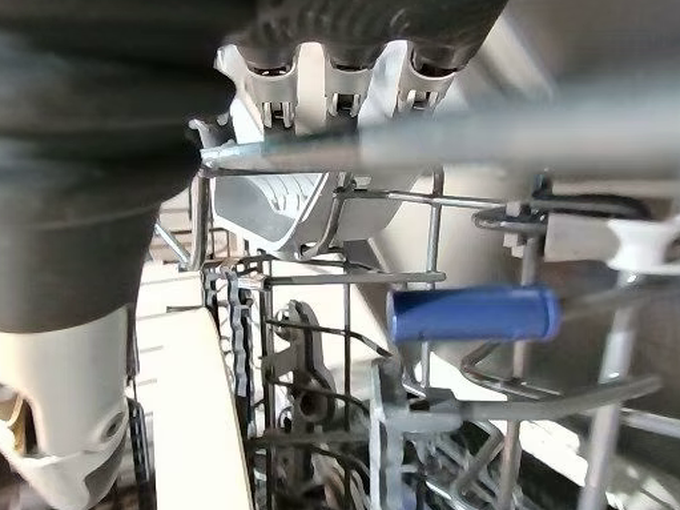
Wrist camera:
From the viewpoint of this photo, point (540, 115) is 8.3 centimeters away.
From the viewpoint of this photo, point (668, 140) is 7.3 centimeters away.
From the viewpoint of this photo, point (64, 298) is 6.2 centimeters away.
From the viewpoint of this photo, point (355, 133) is 9.4 centimeters away.
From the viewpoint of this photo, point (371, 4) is 6.7 centimeters away.
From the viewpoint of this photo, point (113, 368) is 7.8 centimeters away.
